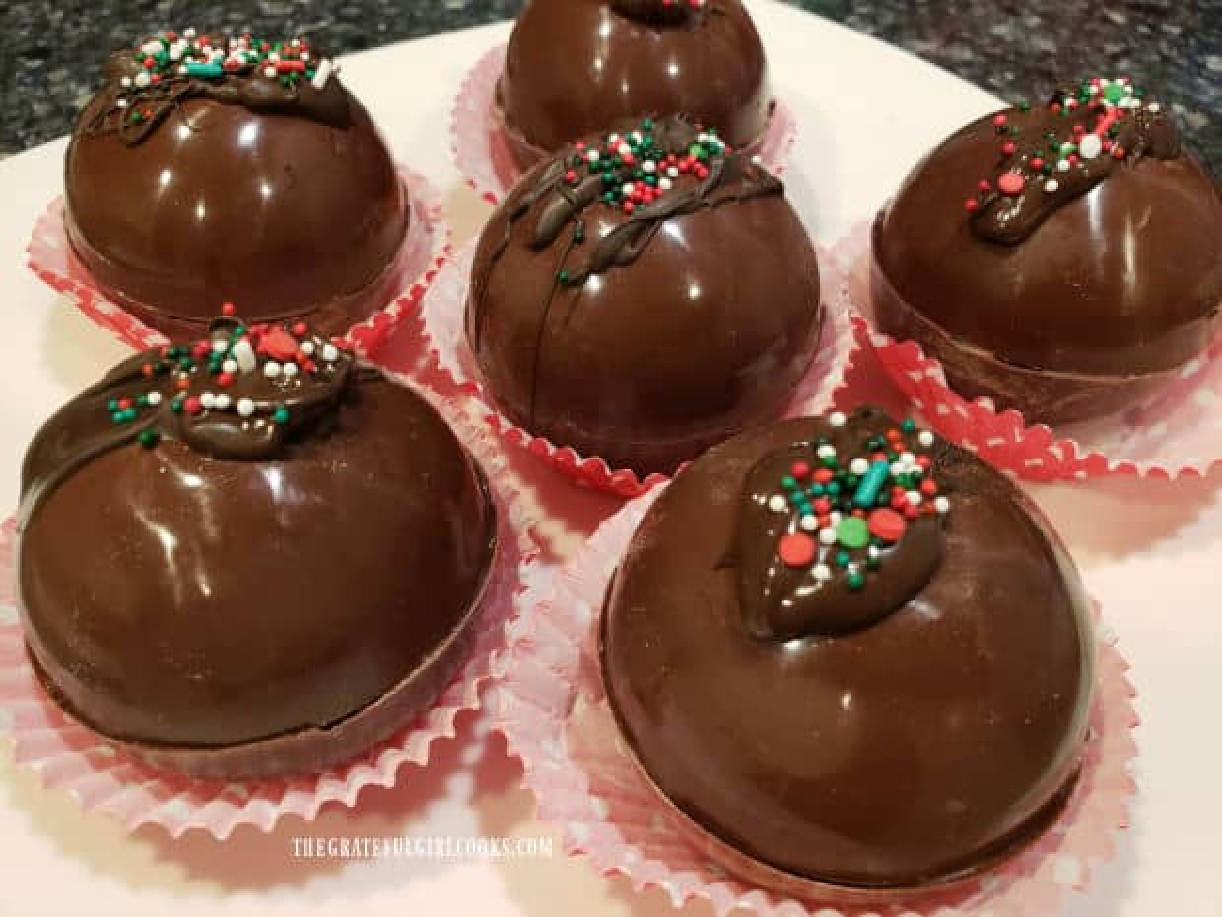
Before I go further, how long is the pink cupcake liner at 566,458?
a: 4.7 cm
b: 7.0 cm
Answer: b
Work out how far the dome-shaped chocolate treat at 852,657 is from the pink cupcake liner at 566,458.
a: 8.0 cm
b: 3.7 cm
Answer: a
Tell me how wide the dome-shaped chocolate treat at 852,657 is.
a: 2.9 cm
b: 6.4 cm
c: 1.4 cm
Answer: b
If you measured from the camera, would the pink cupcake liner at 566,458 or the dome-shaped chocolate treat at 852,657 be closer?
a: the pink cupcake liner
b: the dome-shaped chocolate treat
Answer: b
